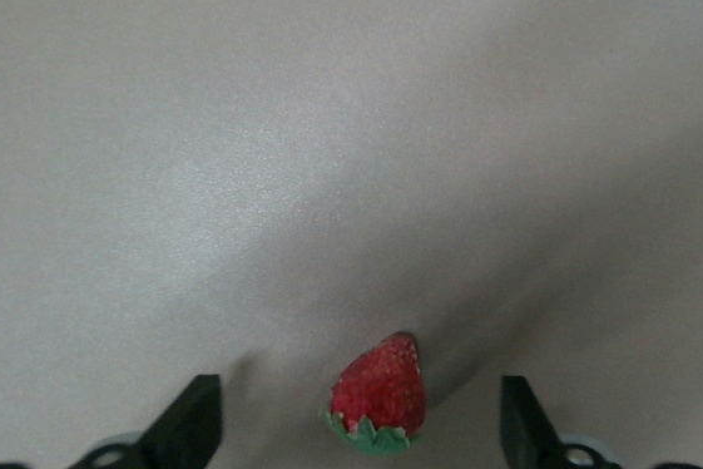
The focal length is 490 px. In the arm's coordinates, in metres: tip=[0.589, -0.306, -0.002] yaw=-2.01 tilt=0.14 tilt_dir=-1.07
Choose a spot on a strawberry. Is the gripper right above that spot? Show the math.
Strawberry: at (376, 411)
Going straight down, the gripper lands at: (361, 387)
Gap right in the picture: about 0.004 m
Gap up in the picture: about -0.001 m
Picture right, in the arm's axes = (cos(yaw), sin(yaw)) = (cos(-2.01), sin(-2.01)) = (-0.425, -0.905)
Picture up, in the arm's axes = (-sin(yaw), cos(yaw)) = (0.905, -0.425)
Move = gap right * picture right + gap up * picture up = 0.004 * (-0.425, -0.905) + (-0.001) * (0.905, -0.425) = (-0.003, -0.003) m
Goal = tip + move = (0.589, -0.306) + (-0.003, -0.003) = (0.586, -0.309) m
Distance to move = sqrt((-0.003)^2 + (-0.003)^2) = 0.004 m
Lined up (within 0.02 m)? 0.004 < 0.02, so yes
